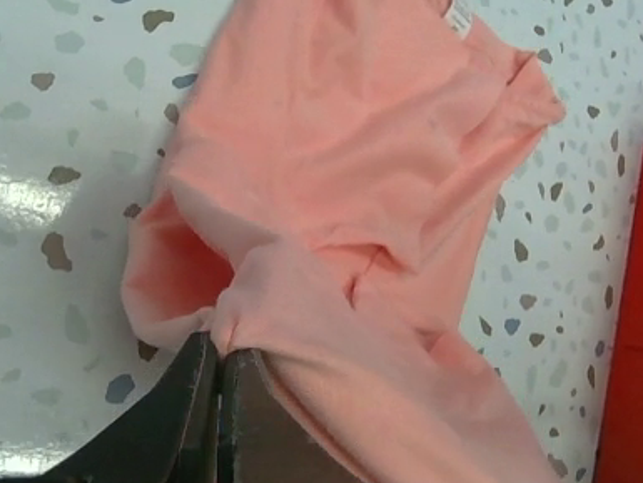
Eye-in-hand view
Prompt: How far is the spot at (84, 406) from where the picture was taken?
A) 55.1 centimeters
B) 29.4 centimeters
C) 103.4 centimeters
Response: B

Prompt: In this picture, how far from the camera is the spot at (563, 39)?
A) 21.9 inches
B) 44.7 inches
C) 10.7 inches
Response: A

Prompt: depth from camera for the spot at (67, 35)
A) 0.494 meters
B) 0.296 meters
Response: B

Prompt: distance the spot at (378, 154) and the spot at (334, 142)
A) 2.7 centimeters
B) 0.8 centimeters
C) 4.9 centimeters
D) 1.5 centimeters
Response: A

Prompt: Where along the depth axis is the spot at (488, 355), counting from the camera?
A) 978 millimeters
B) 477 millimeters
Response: B

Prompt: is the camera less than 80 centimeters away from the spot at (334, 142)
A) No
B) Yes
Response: B

